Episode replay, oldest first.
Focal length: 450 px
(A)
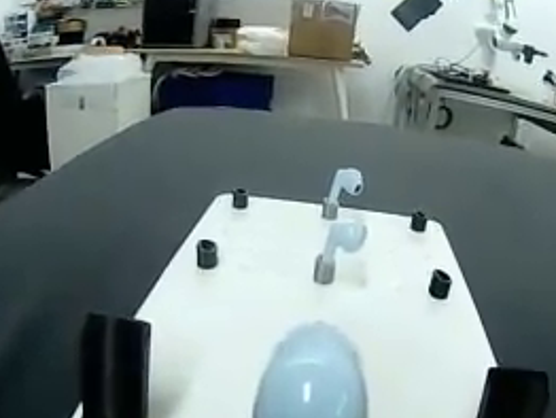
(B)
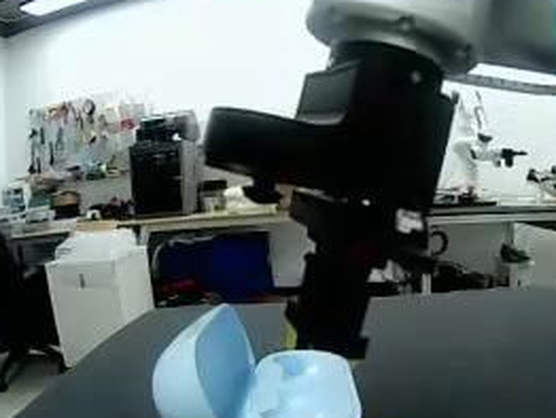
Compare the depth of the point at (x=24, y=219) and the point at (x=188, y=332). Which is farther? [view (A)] point at (x=24, y=219)
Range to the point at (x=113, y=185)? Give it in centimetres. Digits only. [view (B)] 324.0
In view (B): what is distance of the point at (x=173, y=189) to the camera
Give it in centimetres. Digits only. 271.7
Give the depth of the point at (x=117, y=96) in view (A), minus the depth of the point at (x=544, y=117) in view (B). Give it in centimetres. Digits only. -71.0
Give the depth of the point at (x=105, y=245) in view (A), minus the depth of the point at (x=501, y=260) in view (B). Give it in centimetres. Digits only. -255.9
